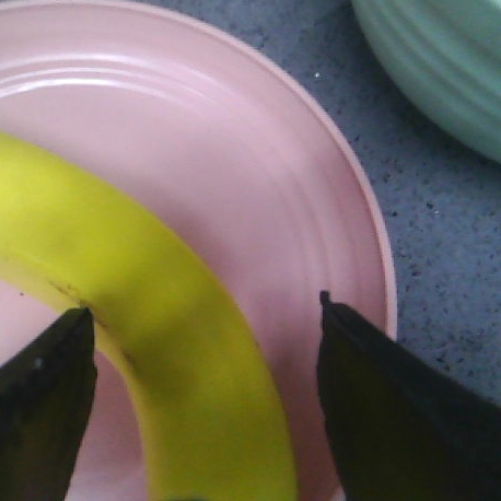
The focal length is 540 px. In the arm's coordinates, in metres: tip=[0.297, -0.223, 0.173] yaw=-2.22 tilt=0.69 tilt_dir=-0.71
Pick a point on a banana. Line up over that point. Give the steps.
Banana: at (107, 293)
Going straight down, the gripper lands at: (198, 373)
Gap right in the image: about -0.023 m
Gap up in the image: about 0.018 m
Image right, in the arm's axes = (cos(yaw), sin(yaw)) = (cos(-2.22), sin(-2.22)) = (-0.605, -0.797)
Image up, in the arm's axes = (-sin(yaw), cos(yaw)) = (0.797, -0.605)
Move = gap right * image right + gap up * image up = -0.023 * (-0.605, -0.797) + 0.018 * (0.797, -0.605) = (0.028, 0.007) m
New position = tip + move = (0.297, -0.223) + (0.028, 0.007) = (0.325, -0.216) m
Distance to move = sqrt(0.028^2 + 0.007^2) = 0.029 m
Lined up before the move (within 0.02 m)? 0.029 >= 0.02, so no
